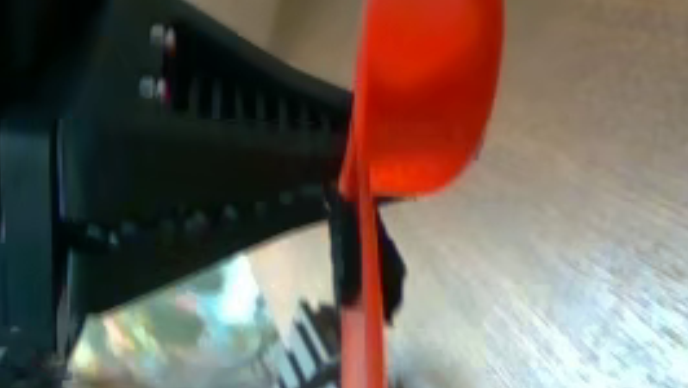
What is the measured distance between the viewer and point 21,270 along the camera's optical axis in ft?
0.516

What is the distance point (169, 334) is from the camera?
2.583 metres

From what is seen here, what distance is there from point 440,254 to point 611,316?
0.135 m

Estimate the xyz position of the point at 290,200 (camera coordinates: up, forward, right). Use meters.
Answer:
(-0.001, 0.173, -0.010)

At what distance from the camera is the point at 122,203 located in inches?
6.10

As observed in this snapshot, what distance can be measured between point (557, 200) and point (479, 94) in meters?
0.185

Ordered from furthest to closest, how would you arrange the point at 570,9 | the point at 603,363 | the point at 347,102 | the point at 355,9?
the point at 355,9, the point at 570,9, the point at 603,363, the point at 347,102

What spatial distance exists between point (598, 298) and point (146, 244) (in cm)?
18.7

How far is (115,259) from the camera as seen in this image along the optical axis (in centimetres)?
16.2

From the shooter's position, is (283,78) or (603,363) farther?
(603,363)

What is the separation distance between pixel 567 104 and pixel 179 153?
21.7 centimetres

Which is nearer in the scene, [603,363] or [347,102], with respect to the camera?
[347,102]

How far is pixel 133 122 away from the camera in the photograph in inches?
5.85

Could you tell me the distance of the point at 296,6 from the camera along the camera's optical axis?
77.0 centimetres

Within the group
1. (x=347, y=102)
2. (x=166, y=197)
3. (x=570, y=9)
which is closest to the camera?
(x=166, y=197)

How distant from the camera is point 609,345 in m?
0.289

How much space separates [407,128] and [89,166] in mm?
57

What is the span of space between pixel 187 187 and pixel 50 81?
0.031m

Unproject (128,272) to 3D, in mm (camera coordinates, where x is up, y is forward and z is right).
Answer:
(-14, 165, -41)

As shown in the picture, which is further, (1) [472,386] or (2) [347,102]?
(1) [472,386]

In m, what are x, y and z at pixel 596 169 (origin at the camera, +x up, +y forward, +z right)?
(0.009, 0.310, 0.095)

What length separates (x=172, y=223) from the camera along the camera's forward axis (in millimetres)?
164

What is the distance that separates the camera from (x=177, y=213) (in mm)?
163
